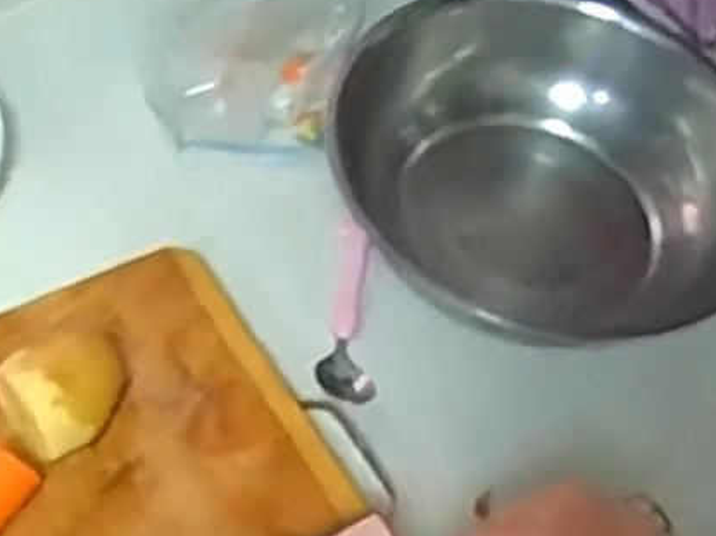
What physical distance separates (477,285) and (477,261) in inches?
1.07

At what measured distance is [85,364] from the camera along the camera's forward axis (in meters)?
0.679

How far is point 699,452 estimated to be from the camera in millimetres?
798

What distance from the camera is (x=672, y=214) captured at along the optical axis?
2.785 feet

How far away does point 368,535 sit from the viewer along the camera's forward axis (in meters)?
0.600

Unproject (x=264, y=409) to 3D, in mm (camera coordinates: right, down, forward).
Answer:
(-56, 83, 733)

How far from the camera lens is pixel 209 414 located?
0.727 meters

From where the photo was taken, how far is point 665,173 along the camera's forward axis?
862 millimetres

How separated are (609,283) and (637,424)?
0.332 feet

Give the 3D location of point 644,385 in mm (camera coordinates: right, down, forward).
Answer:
(184, 75, 807)

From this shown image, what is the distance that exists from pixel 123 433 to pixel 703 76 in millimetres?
459

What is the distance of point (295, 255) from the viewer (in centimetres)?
82.8

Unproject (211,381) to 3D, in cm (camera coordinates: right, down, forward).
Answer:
(-8.9, 6.8, 74.1)

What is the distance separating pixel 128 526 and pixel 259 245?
234 millimetres

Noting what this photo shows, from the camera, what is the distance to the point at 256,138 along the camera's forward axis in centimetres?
85.4

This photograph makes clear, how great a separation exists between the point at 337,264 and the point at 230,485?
0.590ft

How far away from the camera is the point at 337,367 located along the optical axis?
777mm

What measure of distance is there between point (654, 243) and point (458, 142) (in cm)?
15.5
